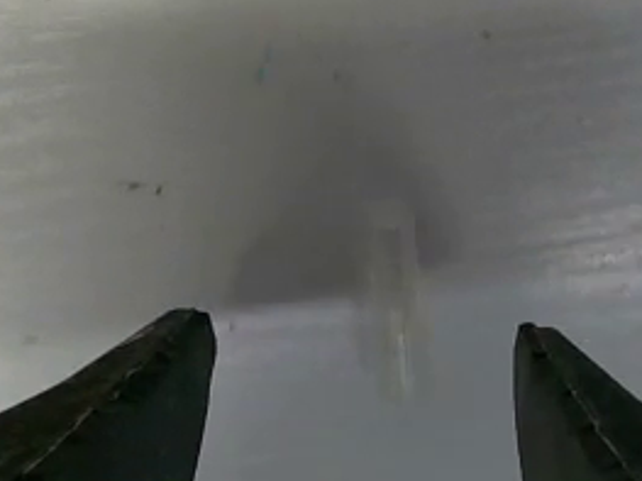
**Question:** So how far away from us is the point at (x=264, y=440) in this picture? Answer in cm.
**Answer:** About 18.2 centimetres.

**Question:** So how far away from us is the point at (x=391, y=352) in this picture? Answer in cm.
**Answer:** About 17.6 centimetres.

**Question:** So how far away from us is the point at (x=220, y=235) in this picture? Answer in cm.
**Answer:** About 16.6 centimetres.

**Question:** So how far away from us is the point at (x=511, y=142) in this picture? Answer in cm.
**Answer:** About 16.3 centimetres.

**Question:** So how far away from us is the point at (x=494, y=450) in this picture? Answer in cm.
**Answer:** About 18.5 centimetres.

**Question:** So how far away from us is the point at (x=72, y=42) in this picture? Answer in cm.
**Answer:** About 15.3 centimetres.

